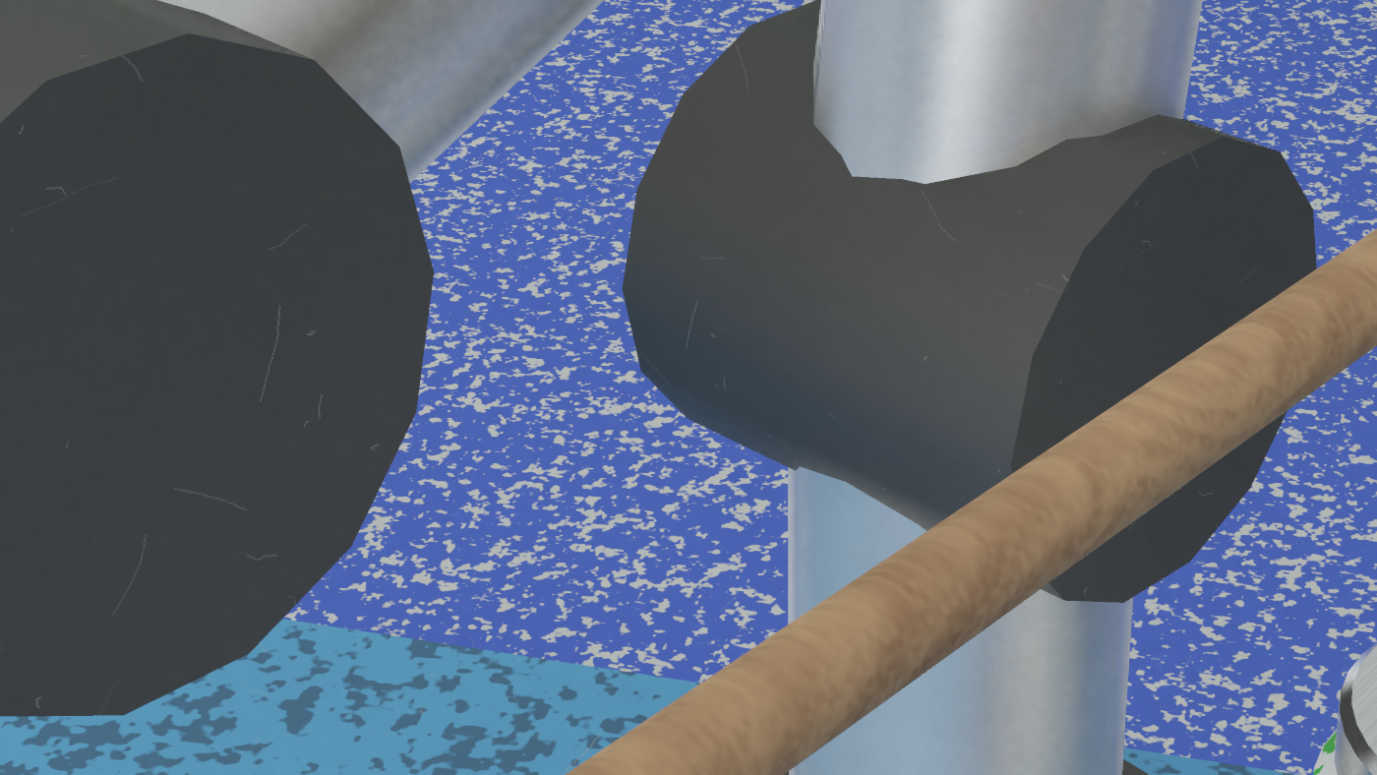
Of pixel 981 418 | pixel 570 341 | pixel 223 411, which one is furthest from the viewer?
pixel 570 341

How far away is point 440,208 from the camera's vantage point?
2.742 m

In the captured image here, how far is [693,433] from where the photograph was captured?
2.372 meters

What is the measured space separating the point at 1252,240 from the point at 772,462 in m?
1.754

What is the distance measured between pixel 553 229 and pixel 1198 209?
7.059ft

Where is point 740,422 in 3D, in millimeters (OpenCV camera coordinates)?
(10, 7, 607)

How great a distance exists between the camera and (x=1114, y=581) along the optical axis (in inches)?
22.98

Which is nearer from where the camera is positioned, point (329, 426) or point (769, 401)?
point (329, 426)

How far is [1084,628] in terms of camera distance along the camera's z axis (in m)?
0.612

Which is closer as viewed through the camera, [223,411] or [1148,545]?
[223,411]

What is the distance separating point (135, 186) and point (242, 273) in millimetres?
23

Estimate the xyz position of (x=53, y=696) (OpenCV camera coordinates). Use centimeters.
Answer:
(-8.4, 4.1, 39.7)

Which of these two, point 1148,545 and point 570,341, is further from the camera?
point 570,341

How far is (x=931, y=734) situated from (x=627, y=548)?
1612mm

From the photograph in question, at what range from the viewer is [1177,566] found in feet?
1.965

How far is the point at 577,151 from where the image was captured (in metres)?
2.845

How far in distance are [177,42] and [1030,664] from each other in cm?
28.6

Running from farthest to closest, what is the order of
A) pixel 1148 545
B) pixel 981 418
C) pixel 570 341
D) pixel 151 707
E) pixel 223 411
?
pixel 570 341
pixel 151 707
pixel 1148 545
pixel 981 418
pixel 223 411

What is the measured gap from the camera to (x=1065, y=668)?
2.008ft

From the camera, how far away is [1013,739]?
61.6cm

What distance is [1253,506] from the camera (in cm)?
225.9

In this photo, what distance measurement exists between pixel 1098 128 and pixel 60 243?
24.2 cm

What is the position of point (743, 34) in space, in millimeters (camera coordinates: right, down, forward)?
(11, -71, 608)
